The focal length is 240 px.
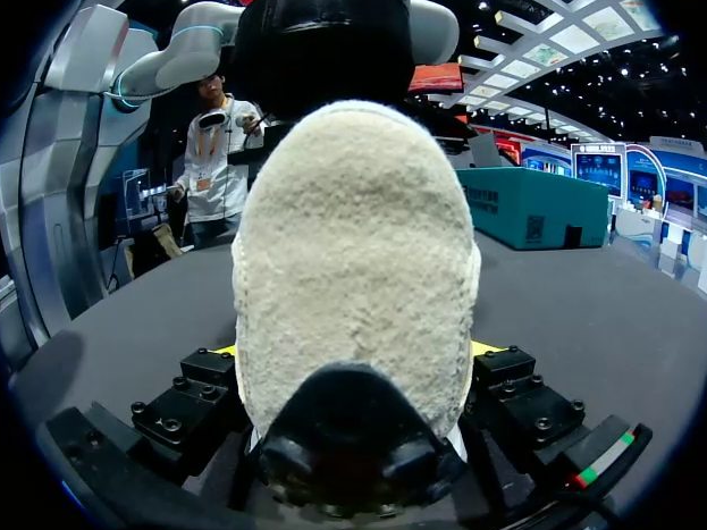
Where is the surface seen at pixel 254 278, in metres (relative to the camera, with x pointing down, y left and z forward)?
(0.004, 0.026, 0.060)

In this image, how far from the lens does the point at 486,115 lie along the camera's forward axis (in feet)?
15.288

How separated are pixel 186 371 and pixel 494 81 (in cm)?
663.7

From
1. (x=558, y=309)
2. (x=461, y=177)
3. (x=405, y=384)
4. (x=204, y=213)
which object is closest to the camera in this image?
(x=405, y=384)

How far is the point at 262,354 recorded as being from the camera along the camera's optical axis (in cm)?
5.8

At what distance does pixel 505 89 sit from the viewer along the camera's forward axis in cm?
381.5

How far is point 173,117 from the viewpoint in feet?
7.934

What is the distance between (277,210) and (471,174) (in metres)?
0.560

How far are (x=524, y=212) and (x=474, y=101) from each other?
21.411 feet

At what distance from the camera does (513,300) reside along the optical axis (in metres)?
0.199

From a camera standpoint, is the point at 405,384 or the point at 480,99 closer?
the point at 405,384

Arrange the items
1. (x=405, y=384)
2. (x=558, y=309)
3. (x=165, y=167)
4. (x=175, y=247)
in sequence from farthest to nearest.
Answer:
(x=165, y=167), (x=175, y=247), (x=558, y=309), (x=405, y=384)

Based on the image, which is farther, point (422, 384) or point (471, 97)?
point (471, 97)

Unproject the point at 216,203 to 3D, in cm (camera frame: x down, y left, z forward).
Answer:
(-32.9, 76.3, 114.7)

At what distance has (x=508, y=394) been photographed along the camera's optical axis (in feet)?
0.181

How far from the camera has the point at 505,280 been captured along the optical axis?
0.242 m

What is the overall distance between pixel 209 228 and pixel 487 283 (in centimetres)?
137.4

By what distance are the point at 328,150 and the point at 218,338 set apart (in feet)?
0.572

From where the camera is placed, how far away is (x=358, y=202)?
0.057 metres

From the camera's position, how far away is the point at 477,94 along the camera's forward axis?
438.6 centimetres

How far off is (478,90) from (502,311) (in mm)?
6767

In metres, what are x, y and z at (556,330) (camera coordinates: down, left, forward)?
(0.058, -0.168, 0.141)

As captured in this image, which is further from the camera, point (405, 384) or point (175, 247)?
point (175, 247)
